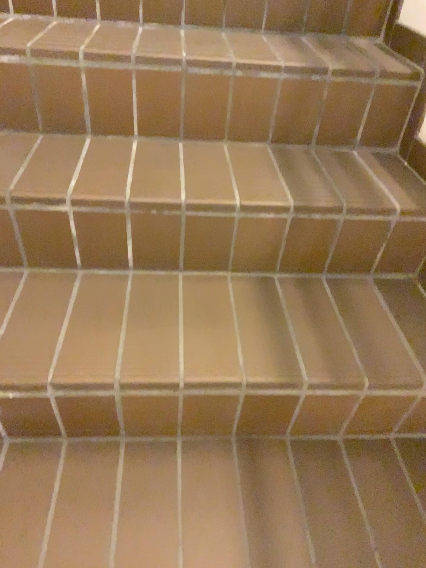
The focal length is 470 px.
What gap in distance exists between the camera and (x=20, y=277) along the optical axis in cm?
96

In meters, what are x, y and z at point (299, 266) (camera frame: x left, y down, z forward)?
(-0.19, -0.03, 1.02)

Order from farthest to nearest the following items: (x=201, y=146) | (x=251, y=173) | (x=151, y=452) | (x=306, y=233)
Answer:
(x=201, y=146)
(x=251, y=173)
(x=306, y=233)
(x=151, y=452)

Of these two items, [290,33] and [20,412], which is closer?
[20,412]

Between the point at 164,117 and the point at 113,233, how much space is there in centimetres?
32

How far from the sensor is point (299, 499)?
816 mm

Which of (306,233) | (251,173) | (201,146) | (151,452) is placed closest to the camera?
(151,452)

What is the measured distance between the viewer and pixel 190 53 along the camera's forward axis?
110 cm

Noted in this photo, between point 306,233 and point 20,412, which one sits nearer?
point 20,412

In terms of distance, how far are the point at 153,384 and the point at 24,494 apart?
29 cm

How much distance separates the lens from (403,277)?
1.03 metres

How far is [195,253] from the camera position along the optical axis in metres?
0.97

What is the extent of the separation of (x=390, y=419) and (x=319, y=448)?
144mm

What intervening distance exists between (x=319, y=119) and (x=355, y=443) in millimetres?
711

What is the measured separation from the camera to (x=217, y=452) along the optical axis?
88cm

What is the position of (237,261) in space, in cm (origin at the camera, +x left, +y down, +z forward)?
(-5, -3, 100)

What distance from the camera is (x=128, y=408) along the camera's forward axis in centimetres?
80

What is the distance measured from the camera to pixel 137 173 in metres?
0.96

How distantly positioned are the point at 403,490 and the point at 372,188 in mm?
593

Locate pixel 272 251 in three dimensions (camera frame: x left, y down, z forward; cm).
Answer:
(-13, -6, 98)

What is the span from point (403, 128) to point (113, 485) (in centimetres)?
97

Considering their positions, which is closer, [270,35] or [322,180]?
[322,180]

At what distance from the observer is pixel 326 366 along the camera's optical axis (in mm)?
825
